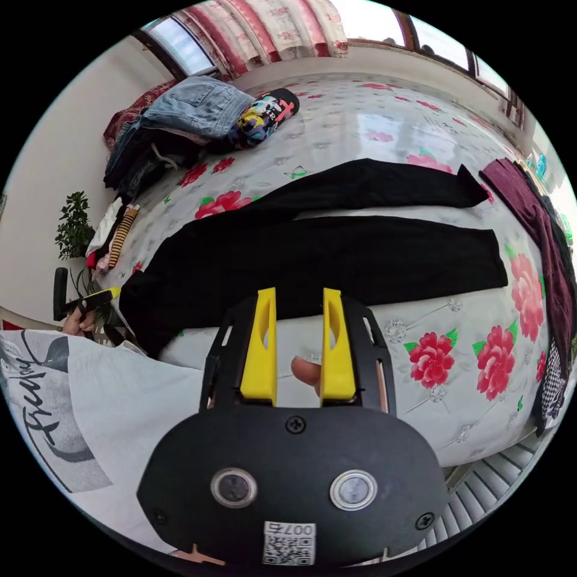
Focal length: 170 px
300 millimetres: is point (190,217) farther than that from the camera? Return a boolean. True
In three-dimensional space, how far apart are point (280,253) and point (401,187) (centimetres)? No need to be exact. 33 centimetres.
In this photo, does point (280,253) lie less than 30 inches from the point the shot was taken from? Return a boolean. True
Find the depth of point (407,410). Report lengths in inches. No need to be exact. 8 inches.
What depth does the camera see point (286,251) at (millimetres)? 329 millimetres.
